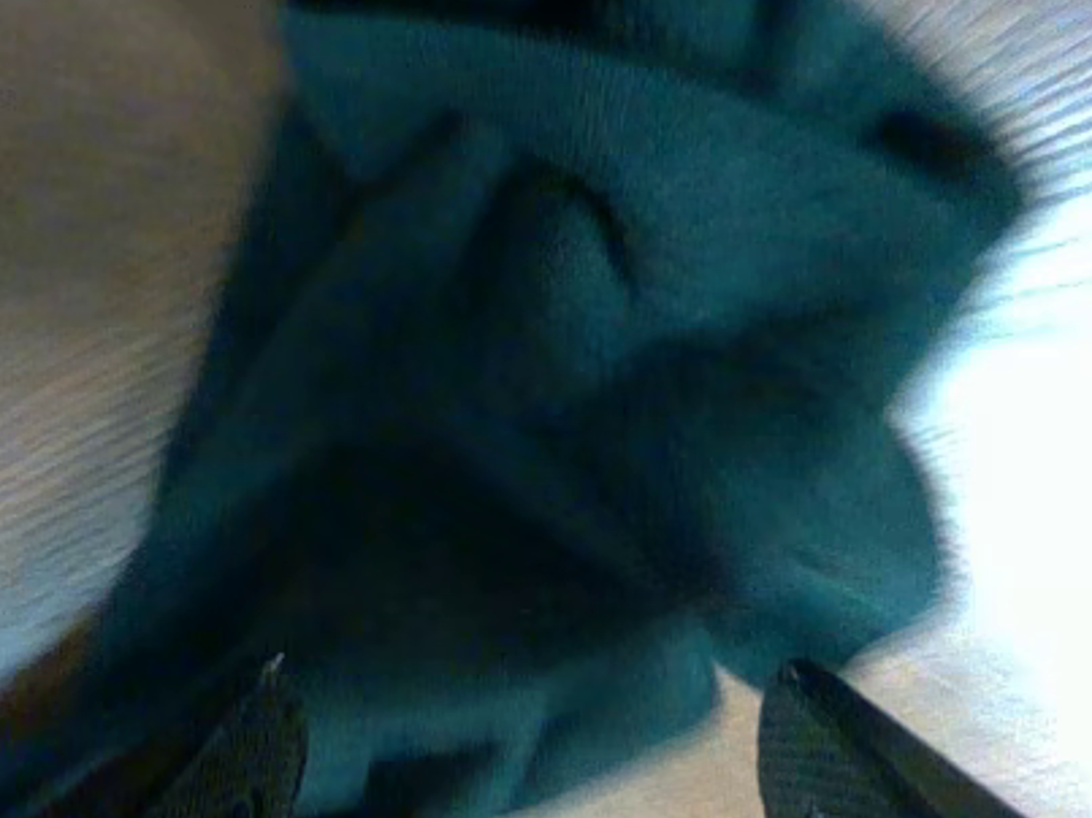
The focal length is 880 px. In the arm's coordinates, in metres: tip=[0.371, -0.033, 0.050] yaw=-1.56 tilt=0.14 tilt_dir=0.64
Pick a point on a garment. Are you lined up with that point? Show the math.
Garment: at (540, 491)
Where the gripper would land: (558, 485)
Gap right in the image ~ -0.003 m
Gap up in the image ~ -0.002 m
Image right, in the arm's axes = (cos(yaw), sin(yaw)) = (cos(-1.56), sin(-1.56)) = (0.011, -1.000)
Image up, in the arm's axes = (-sin(yaw), cos(yaw)) = (1.000, 0.011)
Move = gap right * image right + gap up * image up = -0.003 * (0.011, -1.000) + (-0.002) * (1.000, 0.011) = (-0.002, 0.003) m
Goal = tip + move = (0.371, -0.033) + (-0.002, 0.003) = (0.369, -0.030) m
Length of the move = sqrt((-0.002)**2 + 0.003**2) = 0.004 m
Lined up (within 0.02 m)? 0.004 < 0.02, so yes
